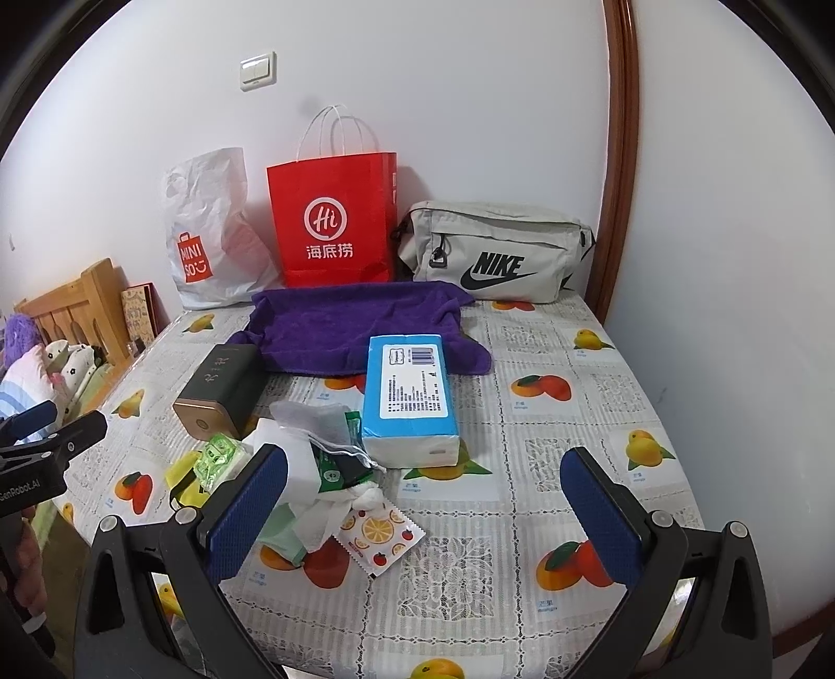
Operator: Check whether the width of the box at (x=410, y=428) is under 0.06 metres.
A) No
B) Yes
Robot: A
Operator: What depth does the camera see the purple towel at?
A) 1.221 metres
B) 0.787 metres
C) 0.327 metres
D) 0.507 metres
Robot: D
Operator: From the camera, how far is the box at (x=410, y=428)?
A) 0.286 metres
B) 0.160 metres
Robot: A
